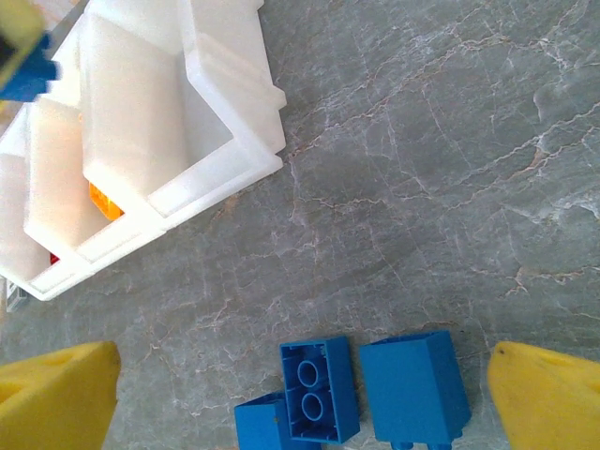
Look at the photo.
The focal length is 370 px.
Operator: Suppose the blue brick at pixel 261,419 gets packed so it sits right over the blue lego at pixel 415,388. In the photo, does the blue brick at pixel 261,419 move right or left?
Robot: right
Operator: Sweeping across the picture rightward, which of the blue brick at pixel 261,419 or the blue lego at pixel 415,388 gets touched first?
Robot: the blue brick
